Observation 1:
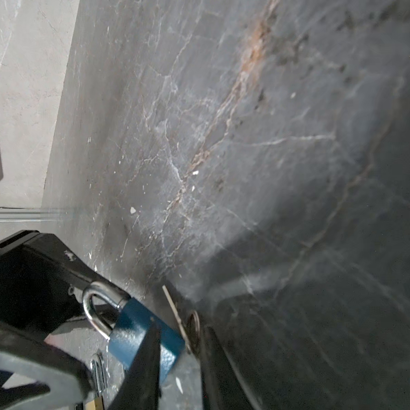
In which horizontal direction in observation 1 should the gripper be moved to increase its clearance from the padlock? Right.
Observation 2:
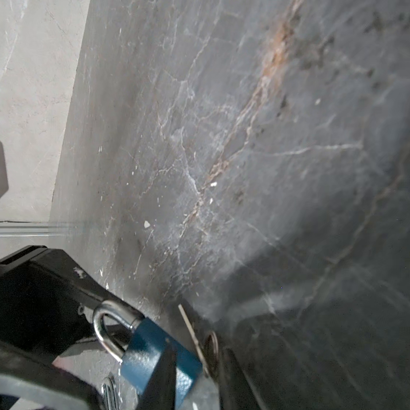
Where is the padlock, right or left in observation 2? Left.
